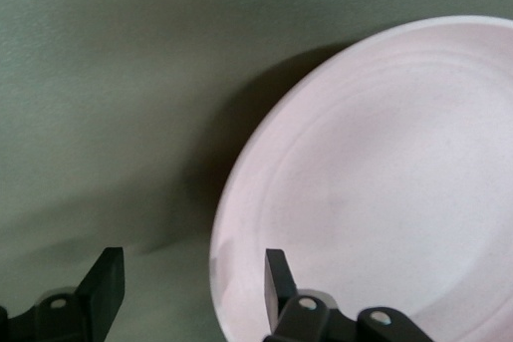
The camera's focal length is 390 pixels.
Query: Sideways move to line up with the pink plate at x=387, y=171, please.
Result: Right: 91 millimeters.
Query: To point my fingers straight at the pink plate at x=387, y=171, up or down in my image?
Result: Up.
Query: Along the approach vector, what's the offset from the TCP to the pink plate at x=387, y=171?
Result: 22 millimeters.
